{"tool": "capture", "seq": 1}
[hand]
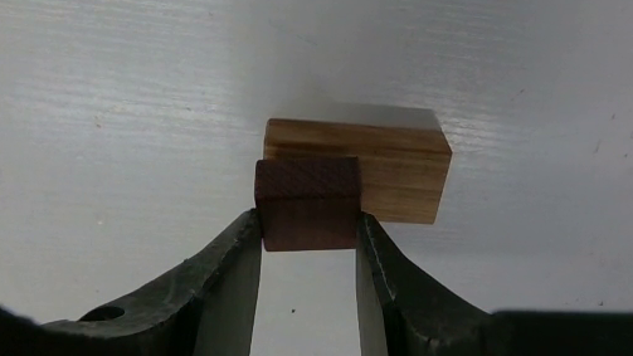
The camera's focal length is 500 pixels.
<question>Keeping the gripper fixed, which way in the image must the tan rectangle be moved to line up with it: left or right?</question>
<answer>left</answer>
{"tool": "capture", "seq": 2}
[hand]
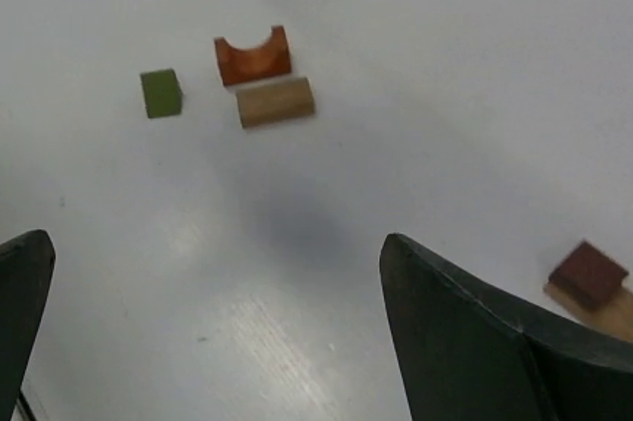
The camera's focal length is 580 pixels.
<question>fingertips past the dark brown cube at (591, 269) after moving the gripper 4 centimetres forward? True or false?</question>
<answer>false</answer>
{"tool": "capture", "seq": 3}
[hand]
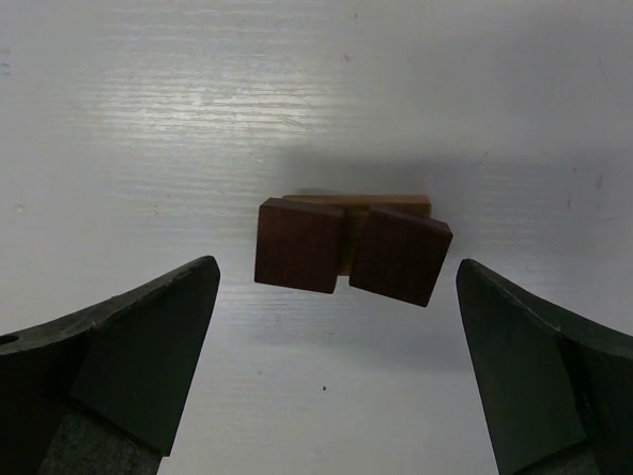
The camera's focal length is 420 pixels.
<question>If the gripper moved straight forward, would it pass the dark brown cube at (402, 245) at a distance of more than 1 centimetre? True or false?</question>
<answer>true</answer>
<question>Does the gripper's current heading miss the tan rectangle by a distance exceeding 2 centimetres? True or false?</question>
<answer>false</answer>
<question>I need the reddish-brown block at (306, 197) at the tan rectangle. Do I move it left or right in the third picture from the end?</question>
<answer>right</answer>
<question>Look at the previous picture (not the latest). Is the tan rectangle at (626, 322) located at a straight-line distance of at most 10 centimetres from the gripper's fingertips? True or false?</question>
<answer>false</answer>
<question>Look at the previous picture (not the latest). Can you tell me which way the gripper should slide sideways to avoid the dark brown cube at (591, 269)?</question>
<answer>left</answer>
